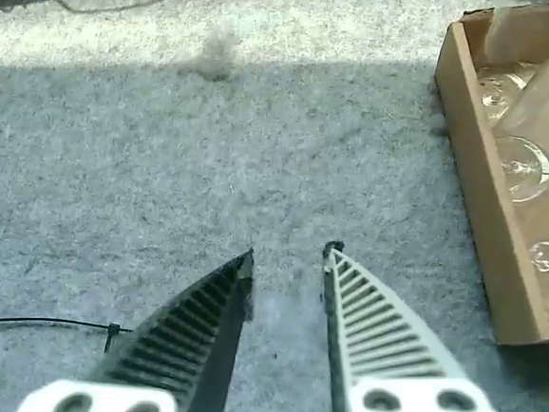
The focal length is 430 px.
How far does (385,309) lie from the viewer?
104mm

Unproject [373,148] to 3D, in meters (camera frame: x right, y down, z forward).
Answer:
(0.054, -0.031, 0.235)

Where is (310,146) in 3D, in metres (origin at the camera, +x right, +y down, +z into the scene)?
(0.020, -0.033, 0.239)

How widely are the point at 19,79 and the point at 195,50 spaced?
11.7 centimetres

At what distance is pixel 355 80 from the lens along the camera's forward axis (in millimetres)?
251

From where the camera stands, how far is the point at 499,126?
230 millimetres

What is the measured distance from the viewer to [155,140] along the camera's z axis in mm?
251

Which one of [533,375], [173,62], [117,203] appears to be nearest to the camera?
[533,375]

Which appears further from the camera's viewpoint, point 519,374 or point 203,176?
point 203,176

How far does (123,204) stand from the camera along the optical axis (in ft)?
0.783

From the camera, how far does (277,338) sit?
0.207 meters

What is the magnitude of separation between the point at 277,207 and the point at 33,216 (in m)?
0.139

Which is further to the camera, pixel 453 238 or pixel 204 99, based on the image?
pixel 204 99

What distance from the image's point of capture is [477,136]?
0.194 m

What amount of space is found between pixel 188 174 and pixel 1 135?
0.125 m

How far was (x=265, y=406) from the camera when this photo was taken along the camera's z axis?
0.649ft

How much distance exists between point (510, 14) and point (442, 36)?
0.049 m

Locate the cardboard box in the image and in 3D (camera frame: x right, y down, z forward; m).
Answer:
(475,165), at (0.093, -0.019, 0.201)
